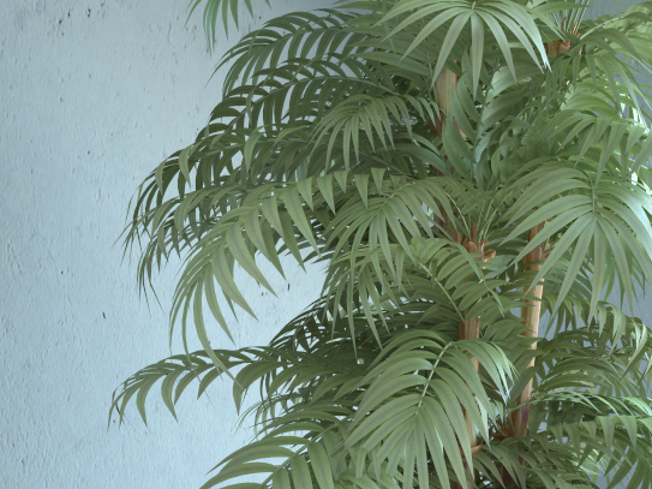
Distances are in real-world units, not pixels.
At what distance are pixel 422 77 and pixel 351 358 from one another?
0.41m

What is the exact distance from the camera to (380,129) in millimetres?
1247

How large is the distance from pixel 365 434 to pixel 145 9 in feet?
4.80

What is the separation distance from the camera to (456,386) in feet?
3.67

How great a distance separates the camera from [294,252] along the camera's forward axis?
3.86 feet

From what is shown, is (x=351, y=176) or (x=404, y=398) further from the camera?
(x=351, y=176)

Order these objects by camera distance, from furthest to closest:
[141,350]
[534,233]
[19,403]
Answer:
[141,350]
[19,403]
[534,233]

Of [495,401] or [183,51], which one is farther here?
[183,51]

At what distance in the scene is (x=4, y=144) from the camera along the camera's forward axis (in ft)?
6.98

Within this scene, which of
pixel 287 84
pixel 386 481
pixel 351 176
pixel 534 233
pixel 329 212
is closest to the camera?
pixel 386 481

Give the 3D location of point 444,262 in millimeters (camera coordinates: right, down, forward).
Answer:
(138, 21, 1243)

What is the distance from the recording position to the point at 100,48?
2.25m

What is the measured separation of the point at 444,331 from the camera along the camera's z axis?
1.35 meters

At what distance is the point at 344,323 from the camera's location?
145cm

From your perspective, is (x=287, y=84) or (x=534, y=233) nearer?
(x=534, y=233)

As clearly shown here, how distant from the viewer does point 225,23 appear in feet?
5.29

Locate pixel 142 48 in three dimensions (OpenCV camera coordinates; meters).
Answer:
(-0.39, -0.42, 2.30)

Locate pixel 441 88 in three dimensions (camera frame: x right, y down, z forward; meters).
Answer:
(0.15, -0.20, 1.41)

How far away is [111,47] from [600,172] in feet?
4.69

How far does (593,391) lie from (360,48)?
25.0 inches

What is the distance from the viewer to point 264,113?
60.5 inches

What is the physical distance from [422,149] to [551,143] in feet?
0.82

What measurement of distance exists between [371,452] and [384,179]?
0.30m
